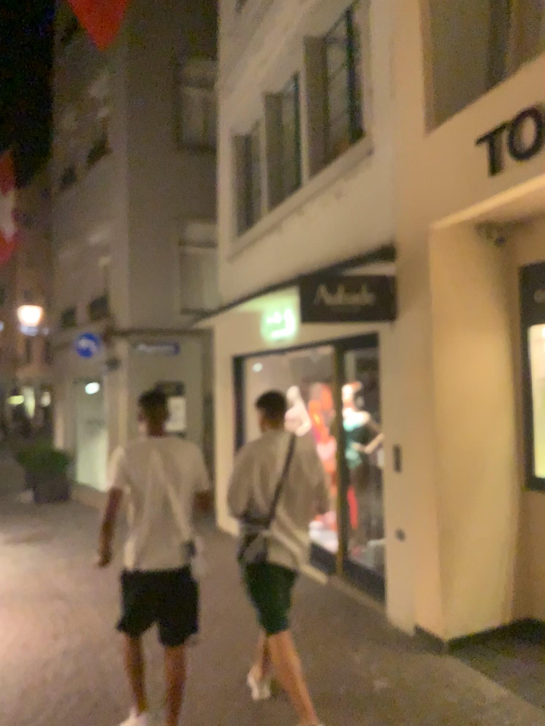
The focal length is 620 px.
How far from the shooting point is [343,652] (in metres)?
4.14

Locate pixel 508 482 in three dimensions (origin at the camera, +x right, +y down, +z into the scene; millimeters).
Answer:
(1668, 896, 4371)

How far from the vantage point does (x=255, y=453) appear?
10.8 feet

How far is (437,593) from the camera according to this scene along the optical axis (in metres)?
4.22

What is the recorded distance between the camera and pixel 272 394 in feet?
11.3

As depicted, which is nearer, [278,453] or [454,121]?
[278,453]

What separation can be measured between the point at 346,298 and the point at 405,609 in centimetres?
236

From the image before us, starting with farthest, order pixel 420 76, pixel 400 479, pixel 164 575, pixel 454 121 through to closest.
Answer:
pixel 400 479
pixel 420 76
pixel 454 121
pixel 164 575

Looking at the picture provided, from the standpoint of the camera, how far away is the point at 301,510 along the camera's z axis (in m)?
3.32

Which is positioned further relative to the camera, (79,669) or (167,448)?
(79,669)

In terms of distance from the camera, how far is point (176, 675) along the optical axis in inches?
125

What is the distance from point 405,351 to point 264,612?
7.15 ft

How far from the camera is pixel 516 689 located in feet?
11.6

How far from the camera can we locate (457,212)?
3.93m

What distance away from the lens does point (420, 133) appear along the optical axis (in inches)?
170

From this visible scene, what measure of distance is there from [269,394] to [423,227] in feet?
5.90

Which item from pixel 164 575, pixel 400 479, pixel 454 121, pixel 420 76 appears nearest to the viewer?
pixel 164 575

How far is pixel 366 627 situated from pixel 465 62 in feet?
13.7

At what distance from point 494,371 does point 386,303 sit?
3.00ft

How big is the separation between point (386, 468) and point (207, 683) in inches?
78.9

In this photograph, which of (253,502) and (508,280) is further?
(508,280)

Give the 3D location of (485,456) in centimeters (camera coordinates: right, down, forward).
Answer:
(150, 71, 434)

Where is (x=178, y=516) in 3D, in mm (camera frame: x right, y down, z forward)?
(-470, 819, 3154)
